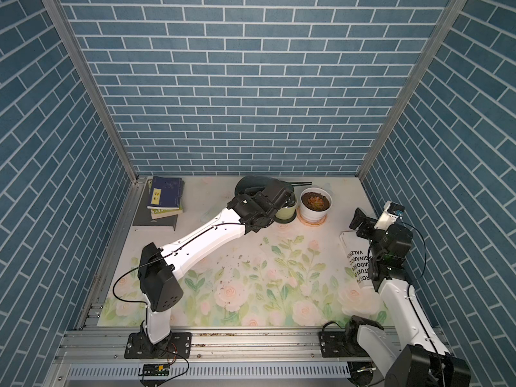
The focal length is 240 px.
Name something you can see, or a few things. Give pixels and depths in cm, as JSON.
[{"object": "dark blue book", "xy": [161, 185], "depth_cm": 108.7}]
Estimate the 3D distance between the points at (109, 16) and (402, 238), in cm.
106.4
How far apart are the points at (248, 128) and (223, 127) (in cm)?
10.7
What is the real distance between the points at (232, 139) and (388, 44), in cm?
66.1
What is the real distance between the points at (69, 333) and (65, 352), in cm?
6.3
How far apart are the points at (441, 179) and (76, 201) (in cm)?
123.4
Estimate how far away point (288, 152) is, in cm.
115.9
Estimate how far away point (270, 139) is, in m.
1.10
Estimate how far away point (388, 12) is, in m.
0.73
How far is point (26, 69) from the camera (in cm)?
63.1
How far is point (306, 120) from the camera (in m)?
1.02
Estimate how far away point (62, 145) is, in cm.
75.6
